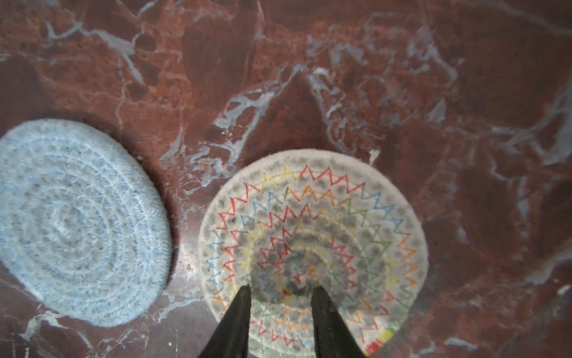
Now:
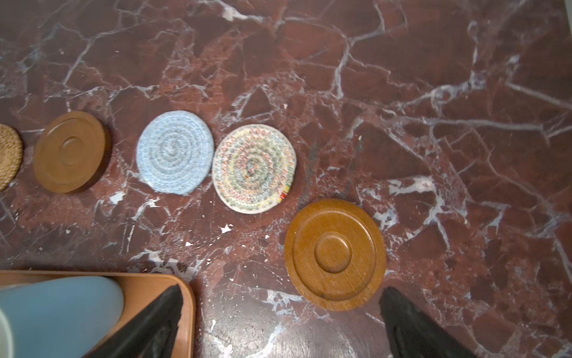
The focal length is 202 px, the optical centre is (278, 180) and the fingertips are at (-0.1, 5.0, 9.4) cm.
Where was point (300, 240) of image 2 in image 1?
out of view
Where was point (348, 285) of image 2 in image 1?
out of view
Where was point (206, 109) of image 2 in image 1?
[143, 122]
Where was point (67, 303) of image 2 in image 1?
out of view
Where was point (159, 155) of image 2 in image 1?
[39, 239]
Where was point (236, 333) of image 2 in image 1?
out of view
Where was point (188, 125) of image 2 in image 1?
[95, 170]
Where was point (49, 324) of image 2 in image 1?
out of view
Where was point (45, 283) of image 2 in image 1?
out of view
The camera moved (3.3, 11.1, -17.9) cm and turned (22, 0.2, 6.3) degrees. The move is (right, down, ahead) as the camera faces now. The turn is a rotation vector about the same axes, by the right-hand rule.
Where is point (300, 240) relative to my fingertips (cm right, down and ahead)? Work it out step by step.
Match in image 1: out of view, so can't triangulate
Depth by eye ≈ 22.8 cm
Right of the camera ≈ 2.5 cm
Down from the camera ≈ 6.4 cm
Offset = (right, down, depth) − fingertips = (2.5, 6.4, 22.8) − (-0.1, 5.0, 9.4) = (2.6, 1.4, 13.4) cm
Between the fingers? no
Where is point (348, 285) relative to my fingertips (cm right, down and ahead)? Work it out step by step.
Match in image 1: out of view, so can't triangulate
Depth by eye ≈ 21.6 cm
Right of the camera ≈ 7.5 cm
Down from the camera ≈ 10.5 cm
Offset = (right, down, depth) − fingertips = (7.5, 10.5, 21.6) − (-0.1, 5.0, 9.4) = (7.6, 5.5, 12.2) cm
Between the fingers? no
